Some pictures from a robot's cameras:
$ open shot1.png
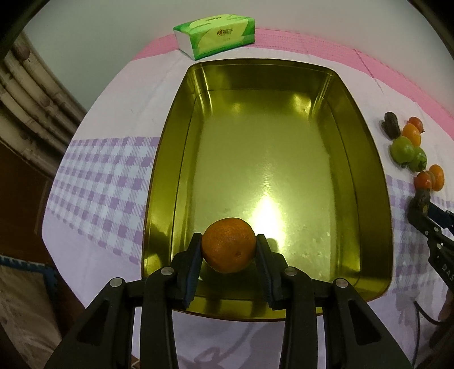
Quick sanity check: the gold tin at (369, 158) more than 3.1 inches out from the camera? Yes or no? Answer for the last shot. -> yes
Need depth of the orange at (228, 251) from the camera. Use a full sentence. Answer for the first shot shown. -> The camera sees the orange at (228, 251) at a depth of 3.9 inches.
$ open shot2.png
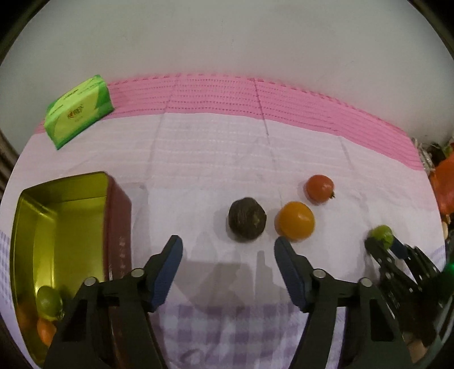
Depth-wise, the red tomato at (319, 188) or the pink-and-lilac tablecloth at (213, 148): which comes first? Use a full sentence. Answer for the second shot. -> Looking at the red tomato at (319, 188) and the pink-and-lilac tablecloth at (213, 148), the camera sits closer to the red tomato.
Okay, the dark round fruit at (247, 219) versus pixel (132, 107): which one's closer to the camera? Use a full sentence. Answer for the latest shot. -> The dark round fruit at (247, 219) and pixel (132, 107) differ in depth, and the closer of them is the dark round fruit at (247, 219).
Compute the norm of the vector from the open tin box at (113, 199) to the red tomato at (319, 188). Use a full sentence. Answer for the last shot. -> A string stretched from the open tin box at (113, 199) to the red tomato at (319, 188) would measure 8.0 inches.
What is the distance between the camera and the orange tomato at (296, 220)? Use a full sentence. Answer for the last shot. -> Along the camera's viewing axis, the orange tomato at (296, 220) is 5.8 inches out.
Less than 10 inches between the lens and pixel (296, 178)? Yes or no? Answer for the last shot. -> yes
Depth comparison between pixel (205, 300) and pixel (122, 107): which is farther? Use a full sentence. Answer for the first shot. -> Of pixel (205, 300) and pixel (122, 107), the one with the larger depth is pixel (122, 107).
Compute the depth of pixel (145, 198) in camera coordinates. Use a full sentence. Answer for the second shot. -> In camera coordinates, pixel (145, 198) has a depth of 6.8 inches.
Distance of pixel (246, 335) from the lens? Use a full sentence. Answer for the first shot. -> The distance between the lens and pixel (246, 335) is 4.3 inches.
